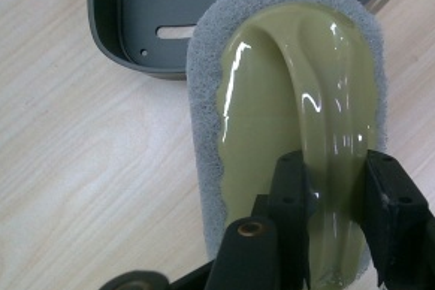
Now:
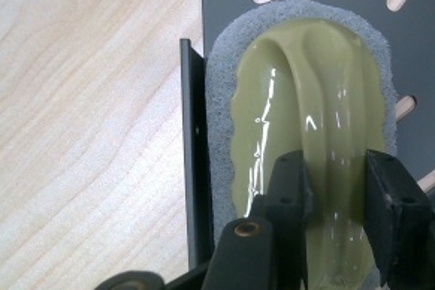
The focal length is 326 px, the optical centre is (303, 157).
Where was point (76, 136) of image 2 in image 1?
out of view
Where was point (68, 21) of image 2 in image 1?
out of view
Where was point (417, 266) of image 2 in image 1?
on the gripper
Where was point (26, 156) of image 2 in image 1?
out of view
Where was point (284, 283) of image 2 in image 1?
on the gripper
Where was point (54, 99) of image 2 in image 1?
out of view
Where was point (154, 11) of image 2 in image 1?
out of view
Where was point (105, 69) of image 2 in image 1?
out of view
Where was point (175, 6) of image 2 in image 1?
out of view
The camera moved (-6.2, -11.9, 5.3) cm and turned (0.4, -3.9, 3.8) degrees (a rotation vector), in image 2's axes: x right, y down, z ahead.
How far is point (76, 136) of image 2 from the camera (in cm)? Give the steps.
Match in image 1: out of view, so can't triangulate
Depth by eye ≈ 15.0 cm
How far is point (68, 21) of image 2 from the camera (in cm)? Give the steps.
Match in image 1: out of view, so can't triangulate
Depth by eye ≈ 14.4 cm
